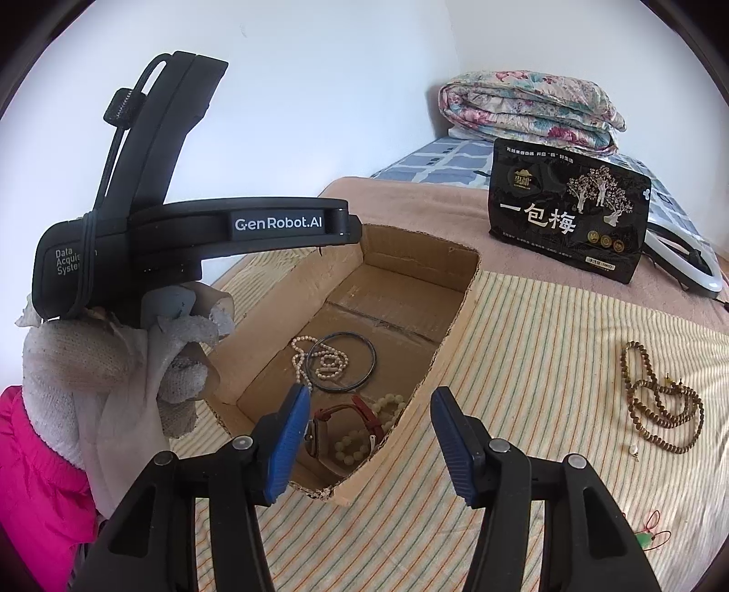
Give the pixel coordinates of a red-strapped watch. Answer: (359,410)
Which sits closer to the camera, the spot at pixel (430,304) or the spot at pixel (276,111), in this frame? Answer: the spot at pixel (430,304)
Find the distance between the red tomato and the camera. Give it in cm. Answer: red tomato not found
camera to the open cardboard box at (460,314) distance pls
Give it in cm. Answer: ~21.5 cm
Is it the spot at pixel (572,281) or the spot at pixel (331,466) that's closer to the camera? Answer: the spot at pixel (331,466)
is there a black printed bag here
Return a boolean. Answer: true
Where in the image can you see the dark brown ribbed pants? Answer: dark brown ribbed pants not visible
